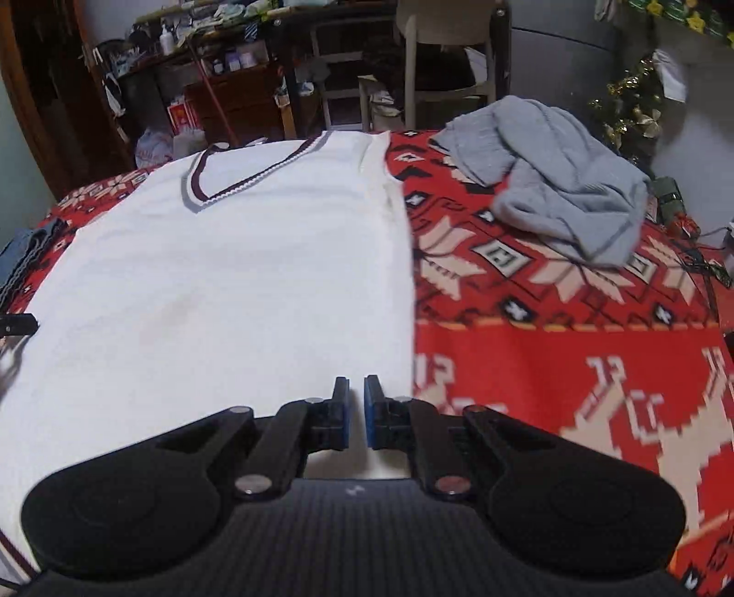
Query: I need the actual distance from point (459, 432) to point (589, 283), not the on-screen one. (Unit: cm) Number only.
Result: 18.7
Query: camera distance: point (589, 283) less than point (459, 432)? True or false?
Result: false
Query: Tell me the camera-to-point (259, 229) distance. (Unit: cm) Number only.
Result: 27.0
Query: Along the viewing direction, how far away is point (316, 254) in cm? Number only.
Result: 23.5
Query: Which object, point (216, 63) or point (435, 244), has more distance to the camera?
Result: point (216, 63)
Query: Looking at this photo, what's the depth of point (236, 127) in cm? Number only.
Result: 153.2
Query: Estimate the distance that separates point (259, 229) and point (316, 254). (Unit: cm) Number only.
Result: 6.8
